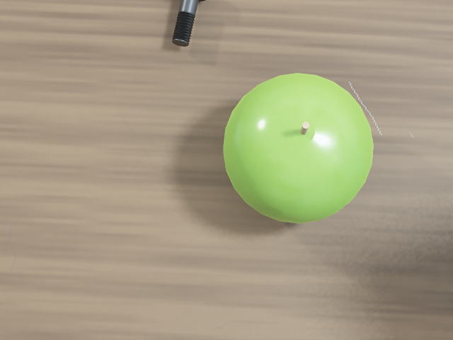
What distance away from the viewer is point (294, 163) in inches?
13.62

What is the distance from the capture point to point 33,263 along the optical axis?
39.3 cm

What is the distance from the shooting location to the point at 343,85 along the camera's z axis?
1.344ft

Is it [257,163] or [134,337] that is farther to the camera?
[134,337]

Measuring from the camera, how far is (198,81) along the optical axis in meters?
0.410

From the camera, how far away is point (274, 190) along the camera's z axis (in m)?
0.352

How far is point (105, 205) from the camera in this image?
0.398 meters

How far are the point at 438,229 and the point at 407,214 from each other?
15 mm

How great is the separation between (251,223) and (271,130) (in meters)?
0.062

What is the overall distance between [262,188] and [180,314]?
0.074 meters

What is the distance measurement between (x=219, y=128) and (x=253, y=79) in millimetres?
28

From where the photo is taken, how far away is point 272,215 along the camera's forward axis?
0.366 meters

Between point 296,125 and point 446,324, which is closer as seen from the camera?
point 296,125

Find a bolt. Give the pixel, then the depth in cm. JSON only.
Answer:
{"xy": [185, 22], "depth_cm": 40.4}

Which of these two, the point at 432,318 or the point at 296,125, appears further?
the point at 432,318

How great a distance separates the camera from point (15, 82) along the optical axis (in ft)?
1.343

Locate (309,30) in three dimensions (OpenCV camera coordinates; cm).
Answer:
(3.8, -6.4, 41.5)

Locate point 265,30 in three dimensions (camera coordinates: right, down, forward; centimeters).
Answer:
(1.8, -6.4, 41.5)
